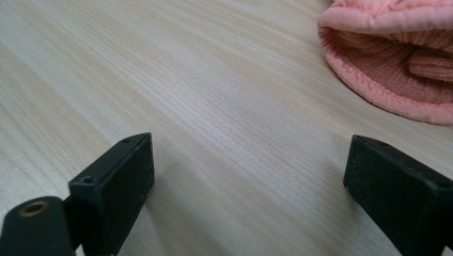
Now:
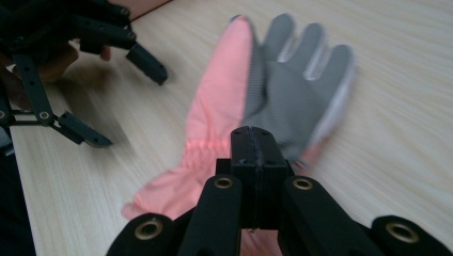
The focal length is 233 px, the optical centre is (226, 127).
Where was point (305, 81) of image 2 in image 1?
out of view
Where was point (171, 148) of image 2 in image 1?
out of view
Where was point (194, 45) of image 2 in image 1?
out of view
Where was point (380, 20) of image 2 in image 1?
out of view
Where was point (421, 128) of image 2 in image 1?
out of view
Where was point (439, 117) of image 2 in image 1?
out of view
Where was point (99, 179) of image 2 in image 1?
out of view
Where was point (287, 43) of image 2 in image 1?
out of view
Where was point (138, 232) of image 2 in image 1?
on the gripper
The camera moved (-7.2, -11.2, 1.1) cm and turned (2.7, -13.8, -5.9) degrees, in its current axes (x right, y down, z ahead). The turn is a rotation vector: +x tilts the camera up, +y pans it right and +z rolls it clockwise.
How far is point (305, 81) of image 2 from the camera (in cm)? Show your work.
In image 1: out of view, so can't triangulate
Depth by eye ≈ 19.2 cm
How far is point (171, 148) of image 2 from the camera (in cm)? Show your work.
In image 1: out of view, so can't triangulate
Depth by eye ≈ 19.0 cm
